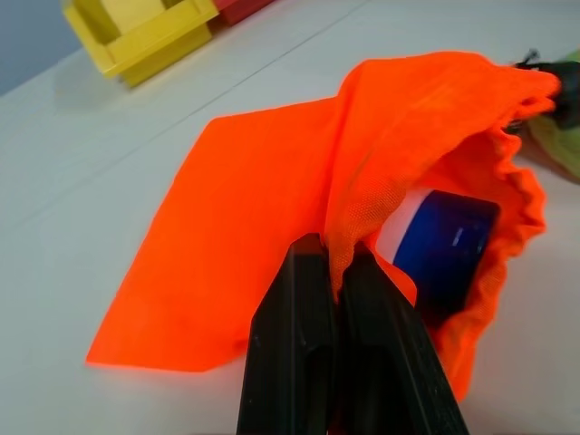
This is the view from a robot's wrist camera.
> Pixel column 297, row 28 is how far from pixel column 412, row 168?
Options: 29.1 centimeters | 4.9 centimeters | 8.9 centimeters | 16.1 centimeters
29.1 centimeters
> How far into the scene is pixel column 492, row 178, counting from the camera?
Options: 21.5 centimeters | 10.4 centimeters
10.4 centimeters
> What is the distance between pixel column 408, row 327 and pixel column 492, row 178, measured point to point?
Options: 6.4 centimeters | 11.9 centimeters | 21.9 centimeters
6.4 centimeters
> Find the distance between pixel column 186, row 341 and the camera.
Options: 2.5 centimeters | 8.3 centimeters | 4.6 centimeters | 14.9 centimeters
14.9 centimeters
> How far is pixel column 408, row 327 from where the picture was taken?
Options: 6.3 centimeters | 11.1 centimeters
6.3 centimeters
